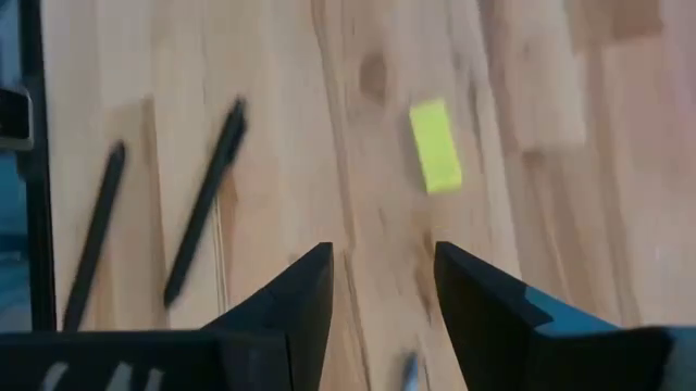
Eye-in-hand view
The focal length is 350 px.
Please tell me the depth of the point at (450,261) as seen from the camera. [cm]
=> I'd estimate 9.1 cm.
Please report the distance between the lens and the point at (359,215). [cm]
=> Maybe 20.4 cm.
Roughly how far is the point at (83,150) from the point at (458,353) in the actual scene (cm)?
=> That's roughly 28.2 cm.
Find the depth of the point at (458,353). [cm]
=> 8.8 cm or so.
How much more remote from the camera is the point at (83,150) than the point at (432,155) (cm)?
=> Roughly 5.2 cm farther from the camera.
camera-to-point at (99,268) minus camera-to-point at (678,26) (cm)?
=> The point at (99,268) is farther by 6.4 cm.
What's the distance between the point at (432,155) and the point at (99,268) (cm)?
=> Estimated: 23.5 cm.
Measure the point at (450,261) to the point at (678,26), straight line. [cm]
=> About 19.2 cm.
